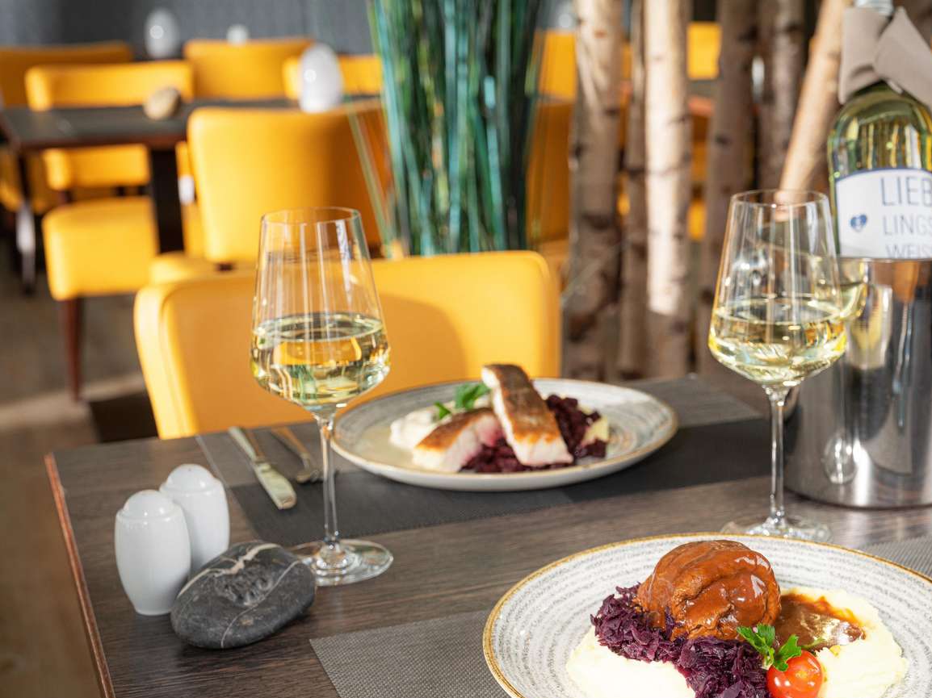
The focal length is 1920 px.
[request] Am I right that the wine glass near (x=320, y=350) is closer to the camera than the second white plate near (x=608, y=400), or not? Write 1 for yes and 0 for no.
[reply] 1
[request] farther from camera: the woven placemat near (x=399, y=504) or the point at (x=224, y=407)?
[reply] The point at (x=224, y=407) is farther.
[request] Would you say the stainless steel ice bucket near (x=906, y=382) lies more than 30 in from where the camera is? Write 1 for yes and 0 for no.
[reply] 1
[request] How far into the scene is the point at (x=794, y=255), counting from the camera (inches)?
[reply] 48.6 in.
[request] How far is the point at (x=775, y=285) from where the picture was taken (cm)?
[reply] Roughly 124.4 cm from the viewpoint.
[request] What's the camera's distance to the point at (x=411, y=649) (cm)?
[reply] About 116.7 cm from the camera.
